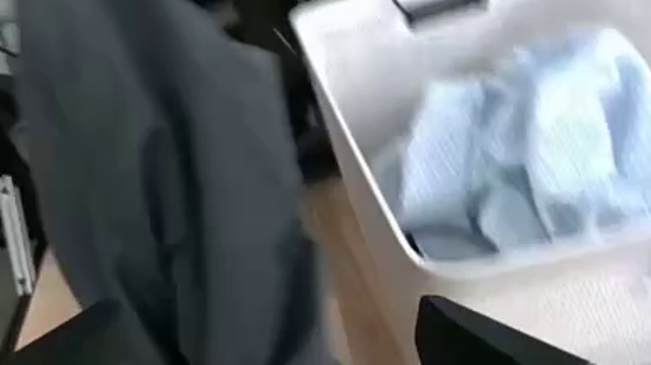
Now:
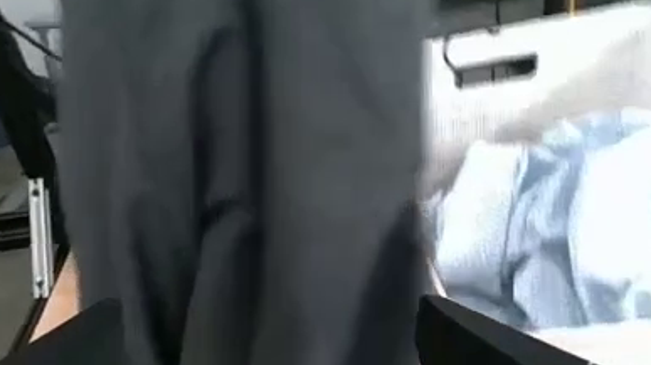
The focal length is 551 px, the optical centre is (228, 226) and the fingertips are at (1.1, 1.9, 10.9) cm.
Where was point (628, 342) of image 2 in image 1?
[584, 254]
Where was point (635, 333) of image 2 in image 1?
[596, 247]
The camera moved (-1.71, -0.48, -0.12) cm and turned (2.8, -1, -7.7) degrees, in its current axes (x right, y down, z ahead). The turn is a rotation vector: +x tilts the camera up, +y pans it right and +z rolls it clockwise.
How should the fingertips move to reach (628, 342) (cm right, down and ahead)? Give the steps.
Same point in image 1: (584, 254)
Lens distortion: small
With the camera's turn undone = (584, 254) rotated by (-2.8, 1, 7.7) degrees = (591, 331)
Shift in x = 591 - 628 = -37 px
Pixels from centre = 591 - 228 = 363 px
Depth = (focal length * move right - pixels from centre * move ahead) / shift = (551 * (-1.71) - 363 * (-0.12)) / (-37) = (-942.21 - (-43.56)) / (-37) = -898.65 / (-37) = 24.3 cm
Right of the camera: about 17.8 cm
Down from the camera: about 5.2 cm
Offset = (right, down, depth) - fingertips = (17.8, 5.2, 24.3) - (1.1, 1.9, 10.9) = (16.7, 3.3, 13.4) cm
Between the fingers? no
